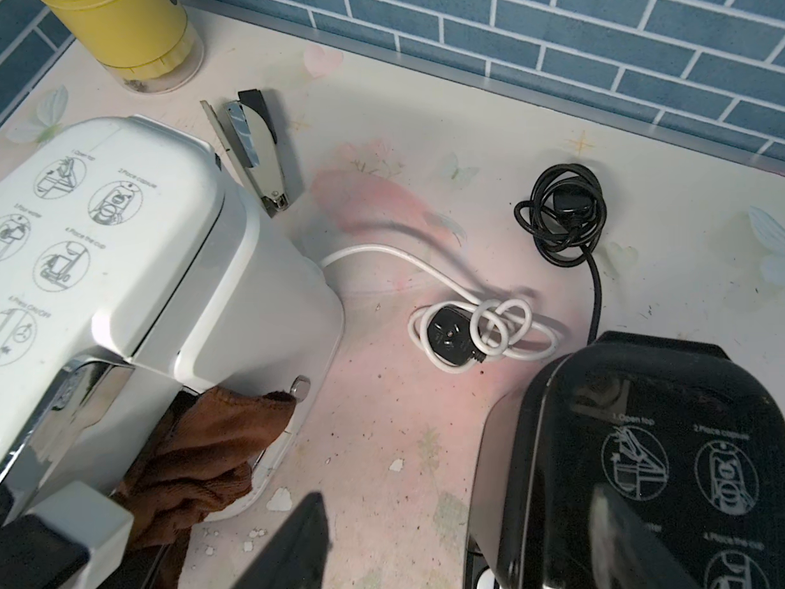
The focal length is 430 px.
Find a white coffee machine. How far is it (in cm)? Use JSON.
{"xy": [117, 285], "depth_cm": 18.8}
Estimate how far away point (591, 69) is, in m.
0.50
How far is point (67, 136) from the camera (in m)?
0.21
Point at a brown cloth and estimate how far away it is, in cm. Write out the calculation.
Position in the image: (189, 474)
Edges: (135, 460), (213, 512)
Span in pixels = sqrt((213 - 135)**2 + (512 - 460)**2) = 94 px
Physical span ~ 5.4 cm
Distance = focal length * physical span / span in pixels = 430 * 5.4 / 94 = 24.7 cm
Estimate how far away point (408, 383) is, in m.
0.40
